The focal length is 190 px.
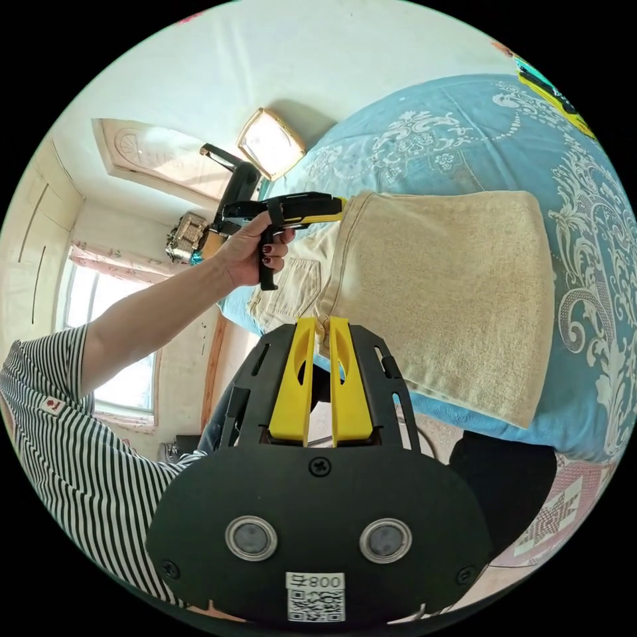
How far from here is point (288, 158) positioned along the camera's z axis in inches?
28.98

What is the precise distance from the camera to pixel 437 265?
0.179 meters

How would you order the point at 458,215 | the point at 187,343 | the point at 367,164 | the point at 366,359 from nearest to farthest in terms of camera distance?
the point at 366,359
the point at 458,215
the point at 367,164
the point at 187,343

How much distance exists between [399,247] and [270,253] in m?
0.164

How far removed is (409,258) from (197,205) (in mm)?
2265

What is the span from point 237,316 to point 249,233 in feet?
1.897

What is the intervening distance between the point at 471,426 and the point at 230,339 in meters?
2.883

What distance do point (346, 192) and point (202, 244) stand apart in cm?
220.7

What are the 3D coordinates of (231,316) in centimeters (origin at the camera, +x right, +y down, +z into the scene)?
(-38.8, -3.5, 78.9)

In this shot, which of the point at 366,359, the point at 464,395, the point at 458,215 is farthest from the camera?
the point at 458,215

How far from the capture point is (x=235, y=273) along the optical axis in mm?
234

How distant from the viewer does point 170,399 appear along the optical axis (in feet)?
7.565

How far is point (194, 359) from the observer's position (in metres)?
2.573

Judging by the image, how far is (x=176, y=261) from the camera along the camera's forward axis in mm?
1934

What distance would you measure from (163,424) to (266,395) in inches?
146.43

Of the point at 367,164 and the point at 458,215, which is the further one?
the point at 367,164

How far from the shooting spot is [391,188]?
0.282 metres

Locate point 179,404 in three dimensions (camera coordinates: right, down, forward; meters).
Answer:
(-2.297, 1.321, 2.418)

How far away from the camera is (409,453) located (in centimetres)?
4.6

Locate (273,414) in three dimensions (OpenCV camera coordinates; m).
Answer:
(-0.017, 0.034, 0.065)

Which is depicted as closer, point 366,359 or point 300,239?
point 366,359

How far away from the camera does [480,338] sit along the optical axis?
0.446ft

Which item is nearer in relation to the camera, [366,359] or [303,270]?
[366,359]
